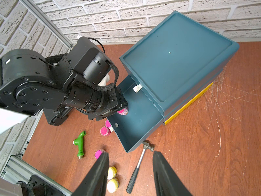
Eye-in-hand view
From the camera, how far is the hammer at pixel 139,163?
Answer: About 39.9 centimetres from the camera.
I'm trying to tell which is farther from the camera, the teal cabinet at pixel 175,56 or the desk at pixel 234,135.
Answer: the desk
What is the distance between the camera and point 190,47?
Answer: Roughly 24.9 centimetres.
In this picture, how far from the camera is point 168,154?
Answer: I'd estimate 38.4 centimetres.
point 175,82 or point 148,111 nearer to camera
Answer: Point 175,82 is nearer.
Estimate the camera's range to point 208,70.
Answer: 22.1 centimetres.
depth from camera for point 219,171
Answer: Roughly 33.0 centimetres.
